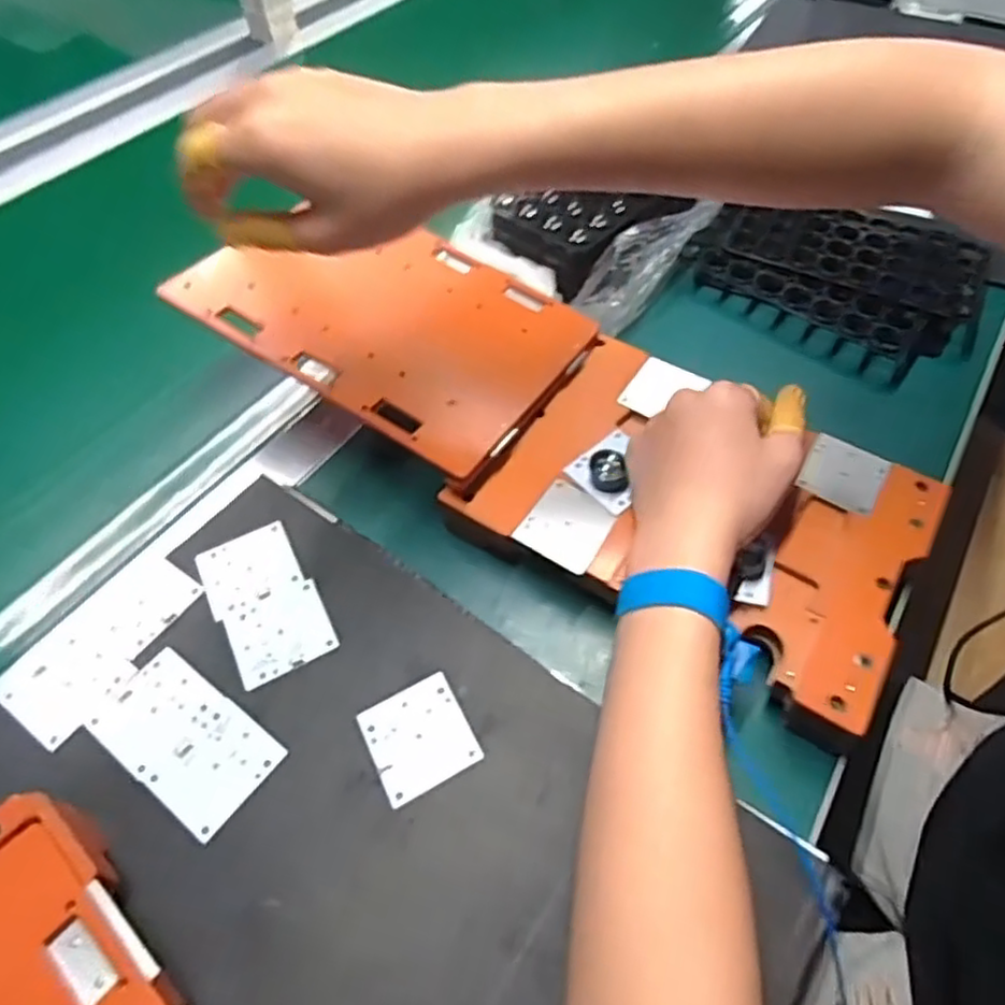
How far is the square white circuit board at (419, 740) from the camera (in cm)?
34.3
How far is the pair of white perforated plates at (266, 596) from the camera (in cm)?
38.8
